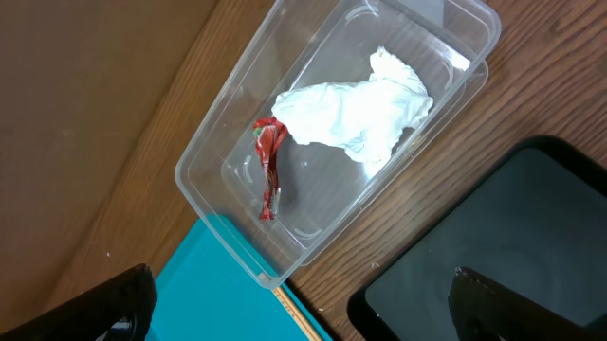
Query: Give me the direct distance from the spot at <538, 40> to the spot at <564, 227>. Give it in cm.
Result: roughly 18.0 cm
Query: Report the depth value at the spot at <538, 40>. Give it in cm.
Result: roughly 29.2 cm
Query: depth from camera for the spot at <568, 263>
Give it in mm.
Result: roughly 286 mm
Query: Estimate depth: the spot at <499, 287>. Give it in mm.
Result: roughly 77 mm
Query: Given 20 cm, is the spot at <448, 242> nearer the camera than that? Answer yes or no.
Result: no
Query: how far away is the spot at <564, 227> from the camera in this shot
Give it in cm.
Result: roughly 28.6 cm
